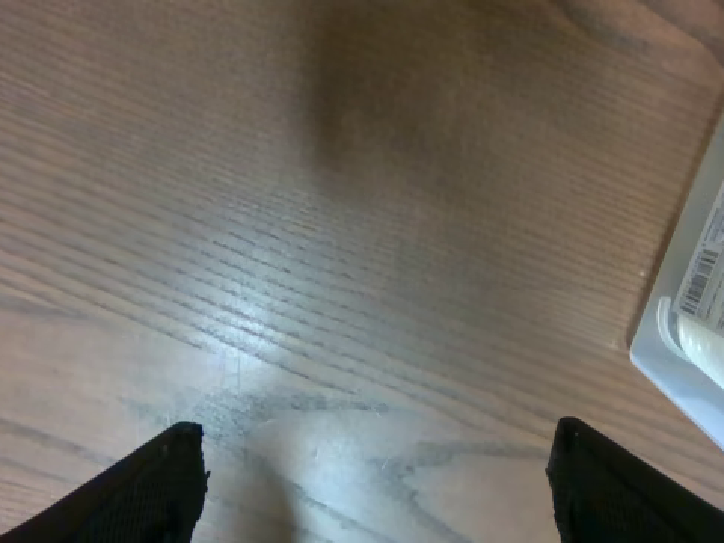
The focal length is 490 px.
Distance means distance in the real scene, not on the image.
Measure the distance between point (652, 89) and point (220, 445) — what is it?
252mm

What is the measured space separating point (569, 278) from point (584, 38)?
0.102 meters

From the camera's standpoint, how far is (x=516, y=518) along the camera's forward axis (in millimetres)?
258

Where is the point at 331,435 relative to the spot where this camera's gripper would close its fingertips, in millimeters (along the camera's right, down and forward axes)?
(-15, 45, 145)

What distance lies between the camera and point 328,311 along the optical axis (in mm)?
223

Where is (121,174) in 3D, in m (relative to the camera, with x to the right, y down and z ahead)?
(-0.099, -0.040, 0.204)

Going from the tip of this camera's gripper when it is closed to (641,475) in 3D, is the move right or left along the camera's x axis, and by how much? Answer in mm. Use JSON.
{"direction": "right", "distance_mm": 40}

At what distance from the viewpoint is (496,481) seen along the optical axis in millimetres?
252

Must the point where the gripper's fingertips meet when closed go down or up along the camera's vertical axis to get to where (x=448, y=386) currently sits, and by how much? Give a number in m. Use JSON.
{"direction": "down", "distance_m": 0.021}

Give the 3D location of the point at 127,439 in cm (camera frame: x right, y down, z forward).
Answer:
(-11.2, 8.1, 23.5)

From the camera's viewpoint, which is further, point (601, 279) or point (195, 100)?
point (601, 279)

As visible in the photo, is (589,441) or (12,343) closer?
(589,441)

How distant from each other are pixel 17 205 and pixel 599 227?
250 millimetres

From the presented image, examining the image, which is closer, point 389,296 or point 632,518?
point 632,518

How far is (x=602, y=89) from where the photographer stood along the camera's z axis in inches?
8.04

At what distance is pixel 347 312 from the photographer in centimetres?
22.4

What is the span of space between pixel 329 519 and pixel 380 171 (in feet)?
0.583

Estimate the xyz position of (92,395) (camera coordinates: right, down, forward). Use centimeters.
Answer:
(-12.5, 5.8, 22.8)

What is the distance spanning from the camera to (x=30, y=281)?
0.213 metres

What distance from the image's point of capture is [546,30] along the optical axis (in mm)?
197

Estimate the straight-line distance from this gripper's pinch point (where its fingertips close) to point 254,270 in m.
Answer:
0.135

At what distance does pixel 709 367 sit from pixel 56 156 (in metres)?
0.268

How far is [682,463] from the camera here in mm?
256

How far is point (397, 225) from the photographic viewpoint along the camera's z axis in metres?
0.215

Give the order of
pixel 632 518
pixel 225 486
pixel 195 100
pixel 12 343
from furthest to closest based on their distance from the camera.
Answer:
pixel 225 486 > pixel 12 343 > pixel 195 100 > pixel 632 518

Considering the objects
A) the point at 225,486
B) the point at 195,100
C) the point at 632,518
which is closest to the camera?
the point at 632,518

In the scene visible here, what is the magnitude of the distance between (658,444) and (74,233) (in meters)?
0.299
